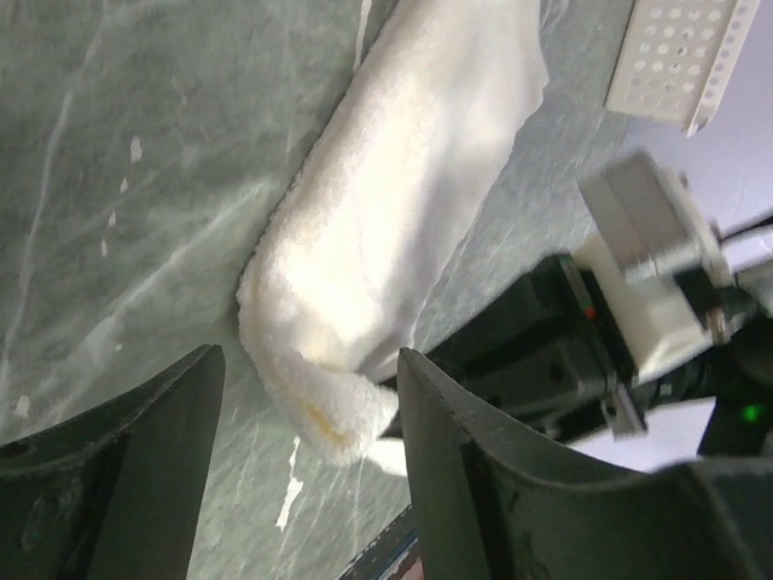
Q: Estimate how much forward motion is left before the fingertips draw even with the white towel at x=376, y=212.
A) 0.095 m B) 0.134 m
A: A)
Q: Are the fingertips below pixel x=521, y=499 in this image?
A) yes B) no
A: B)
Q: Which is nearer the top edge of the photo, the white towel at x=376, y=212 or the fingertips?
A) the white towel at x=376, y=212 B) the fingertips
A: A)
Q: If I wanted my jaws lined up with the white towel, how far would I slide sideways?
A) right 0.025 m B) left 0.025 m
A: A)
